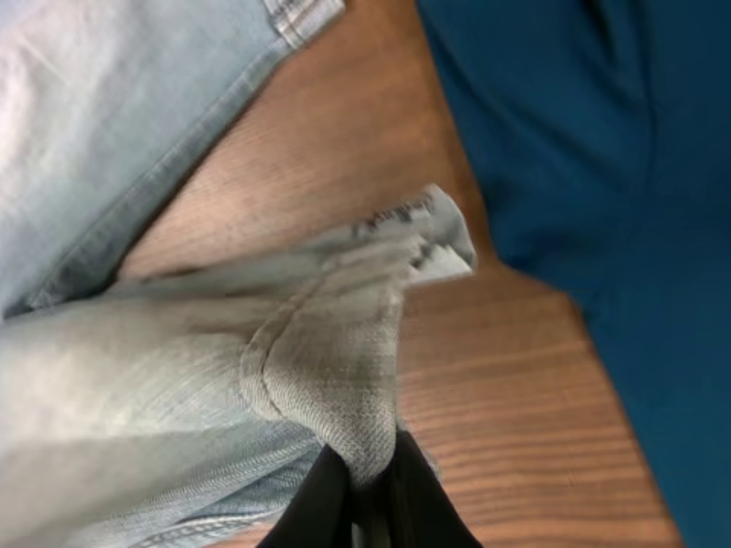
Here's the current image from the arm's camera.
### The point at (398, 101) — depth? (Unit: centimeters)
approximately 25.1 cm

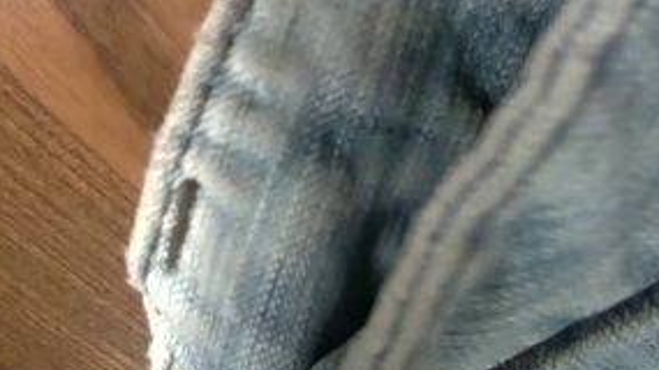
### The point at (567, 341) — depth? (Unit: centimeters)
approximately 15.0 cm

